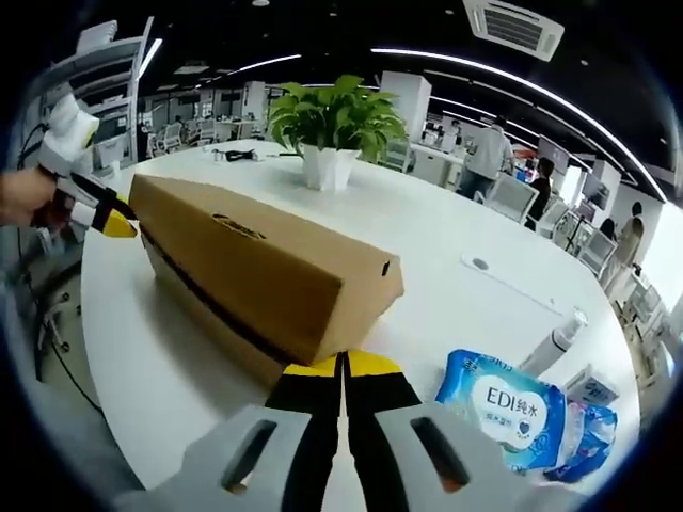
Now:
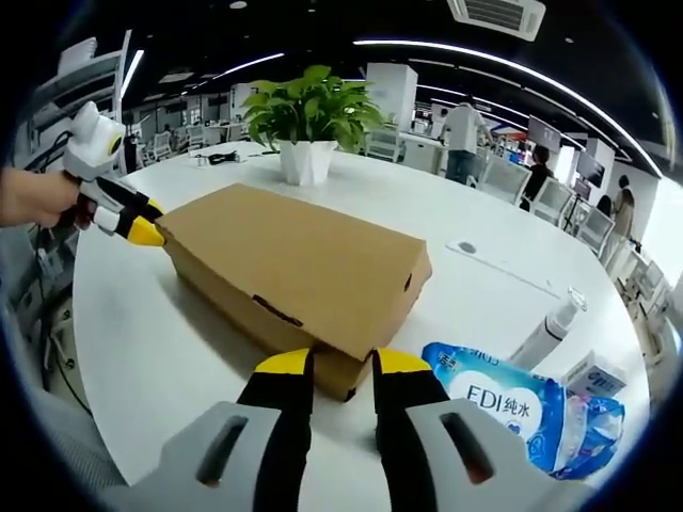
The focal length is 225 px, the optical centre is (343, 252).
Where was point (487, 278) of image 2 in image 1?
[497, 294]
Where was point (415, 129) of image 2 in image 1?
[425, 140]
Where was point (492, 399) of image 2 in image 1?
[507, 399]
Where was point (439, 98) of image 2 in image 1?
[450, 111]
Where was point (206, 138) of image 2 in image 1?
[217, 133]
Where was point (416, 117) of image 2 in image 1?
[427, 129]
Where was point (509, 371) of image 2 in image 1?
[520, 377]
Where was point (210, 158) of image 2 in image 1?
[227, 154]
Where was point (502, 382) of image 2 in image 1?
[514, 386]
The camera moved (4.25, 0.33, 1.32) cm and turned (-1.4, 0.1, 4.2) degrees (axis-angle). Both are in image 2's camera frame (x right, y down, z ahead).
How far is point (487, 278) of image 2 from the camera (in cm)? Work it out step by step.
Match in image 1: (497, 294)
Lens distortion: too large to triangulate
Estimated depth ≈ 32.6 cm
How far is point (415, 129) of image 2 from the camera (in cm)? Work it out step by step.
Match in image 1: (425, 140)
Lens distortion: too large to triangulate
Estimated depth ≈ 484.1 cm
